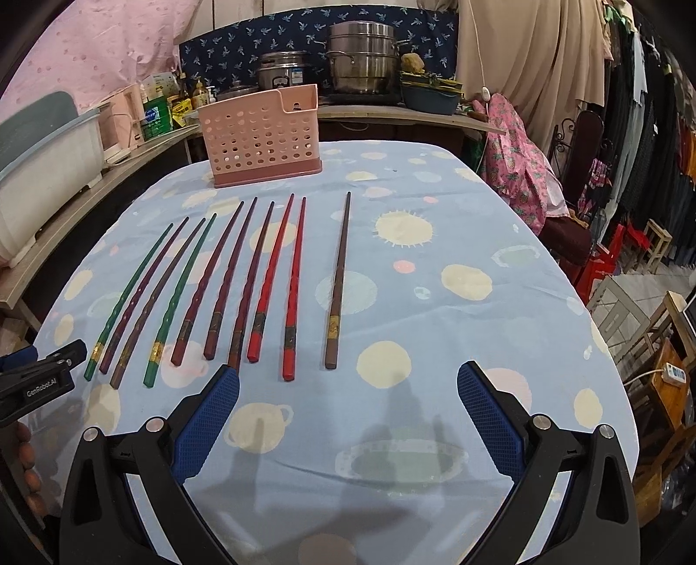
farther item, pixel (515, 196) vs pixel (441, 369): Pixel (515, 196).
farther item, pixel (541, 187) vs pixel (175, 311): Pixel (541, 187).
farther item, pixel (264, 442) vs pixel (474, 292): Pixel (474, 292).
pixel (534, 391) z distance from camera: 5.7 inches.
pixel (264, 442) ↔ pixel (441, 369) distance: 4.7 inches.
